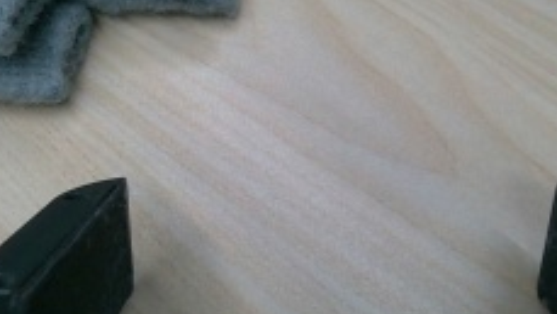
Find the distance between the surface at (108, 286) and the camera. Around 7.9 cm.
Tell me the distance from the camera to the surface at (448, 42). Maybe 13.3 cm.
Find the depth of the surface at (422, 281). 10.2 cm.
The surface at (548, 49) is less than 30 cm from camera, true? yep
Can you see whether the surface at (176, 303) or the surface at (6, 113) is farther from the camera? The surface at (6, 113) is farther.
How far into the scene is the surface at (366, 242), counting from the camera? 10.6 cm.
